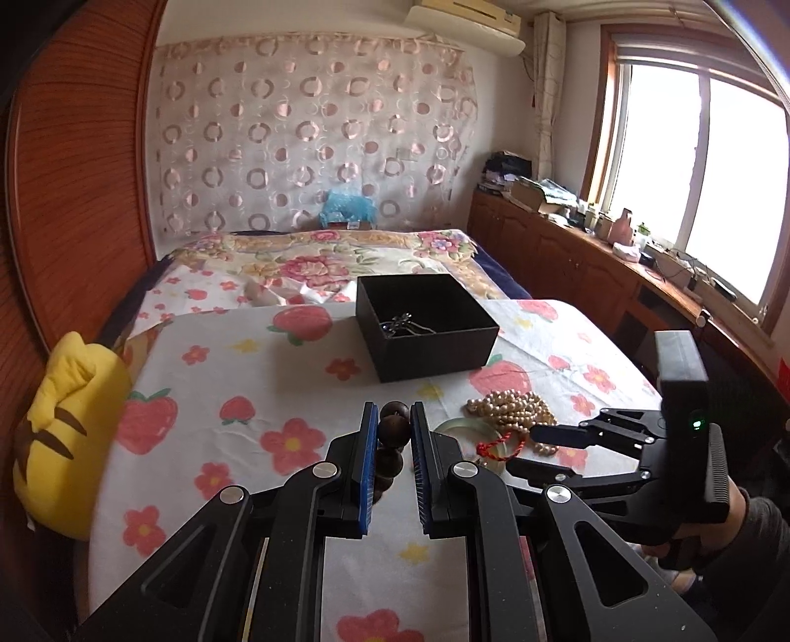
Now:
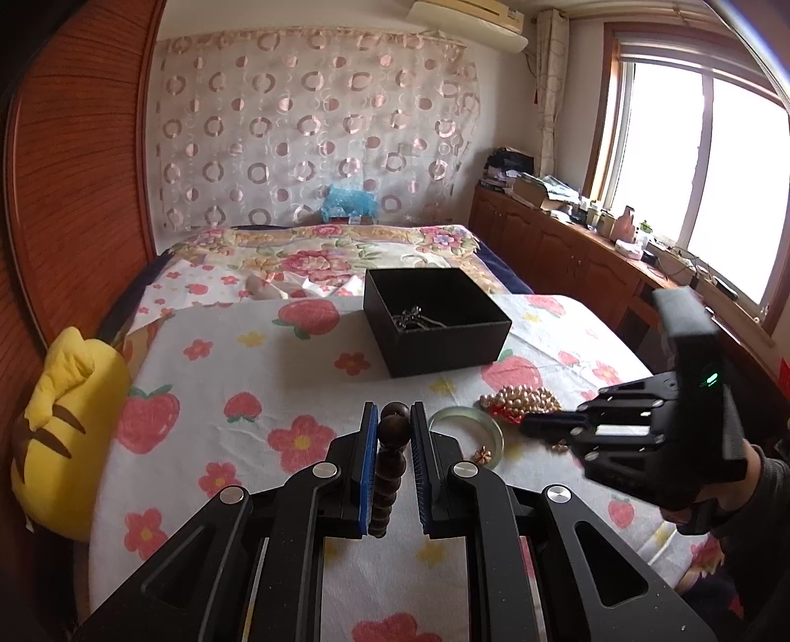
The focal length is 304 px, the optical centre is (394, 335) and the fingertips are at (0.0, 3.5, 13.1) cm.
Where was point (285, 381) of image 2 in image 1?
[278, 385]
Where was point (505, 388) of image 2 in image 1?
[492, 393]
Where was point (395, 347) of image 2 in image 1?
[383, 353]
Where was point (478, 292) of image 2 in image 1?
[468, 298]
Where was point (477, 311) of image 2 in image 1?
[467, 317]
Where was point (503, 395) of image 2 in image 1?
[490, 399]
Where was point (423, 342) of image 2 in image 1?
[411, 348]
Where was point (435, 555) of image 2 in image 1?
[418, 554]
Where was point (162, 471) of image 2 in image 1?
[160, 471]
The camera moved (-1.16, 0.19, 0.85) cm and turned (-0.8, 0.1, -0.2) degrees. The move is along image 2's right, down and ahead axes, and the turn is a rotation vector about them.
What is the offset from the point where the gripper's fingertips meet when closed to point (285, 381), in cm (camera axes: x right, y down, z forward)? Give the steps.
In image 1: (278, 385)
Lens distortion: small
Corrected for the turn = (278, 385) rotated by (0.8, -0.1, 0.2) degrees = (277, 380)
Parallax in x = 277 − 285 = -8 px, too small to triangulate
Depth by eye ≈ 27.2 cm
Right of the camera ≈ -10.3 cm
Down from the camera ≈ 4.3 cm
From the fingertips = (right, down, depth) − fingertips = (-10.3, 4.3, 27.2) − (0.0, 3.5, 13.1) = (-10.3, 0.8, 14.1) cm
Between the fingers? no
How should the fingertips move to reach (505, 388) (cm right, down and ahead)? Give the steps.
In image 1: (492, 393)
Lens distortion: too large to triangulate
Depth by eye ≈ 28.0 cm
Right of the camera ≈ 10.9 cm
Down from the camera ≈ 5.2 cm
From the fingertips = (right, down, depth) − fingertips = (10.9, 5.2, 28.0) − (0.0, 3.5, 13.1) = (10.9, 1.7, 14.9) cm
Between the fingers? no
